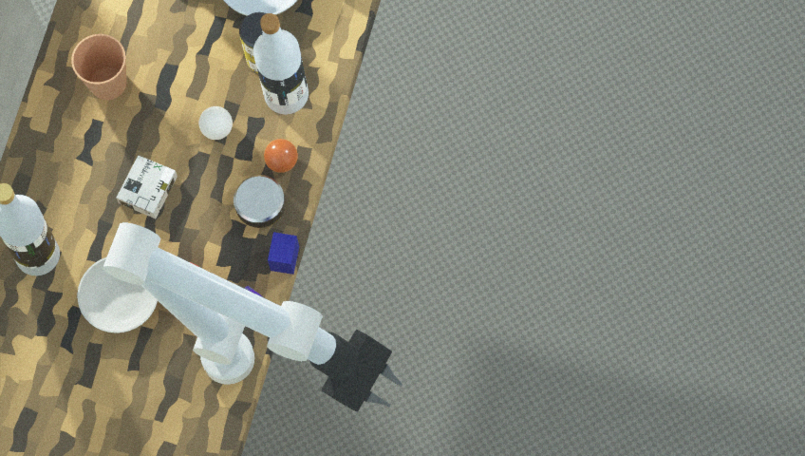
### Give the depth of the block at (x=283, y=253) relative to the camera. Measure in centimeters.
The camera is 426 cm from the block at (x=283, y=253).

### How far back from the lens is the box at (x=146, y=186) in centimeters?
Around 434 cm.

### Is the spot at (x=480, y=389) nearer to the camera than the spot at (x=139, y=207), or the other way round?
Looks like the spot at (x=139, y=207).

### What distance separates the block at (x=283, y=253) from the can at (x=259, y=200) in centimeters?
Straight line: 11 cm.

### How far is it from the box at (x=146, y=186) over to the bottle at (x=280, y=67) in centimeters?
Approximately 32 cm.

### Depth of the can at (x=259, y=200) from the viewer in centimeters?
Looks like 432 cm.

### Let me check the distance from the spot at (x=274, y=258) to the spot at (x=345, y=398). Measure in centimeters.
About 33 cm, straight-line.

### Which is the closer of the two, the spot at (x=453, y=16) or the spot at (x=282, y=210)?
The closer one is the spot at (x=282, y=210).

